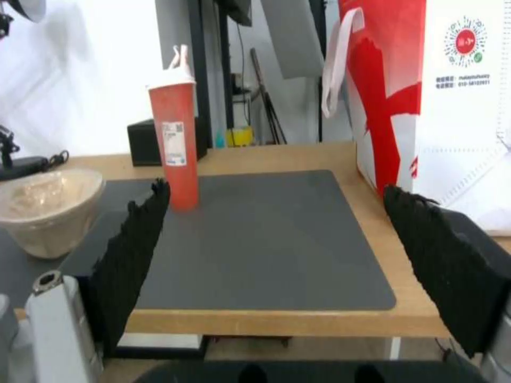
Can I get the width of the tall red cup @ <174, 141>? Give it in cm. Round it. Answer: 7 centimetres
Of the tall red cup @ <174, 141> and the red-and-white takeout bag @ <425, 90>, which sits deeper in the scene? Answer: The tall red cup
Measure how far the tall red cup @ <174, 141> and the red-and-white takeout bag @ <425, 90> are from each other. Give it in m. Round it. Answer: 0.39 metres
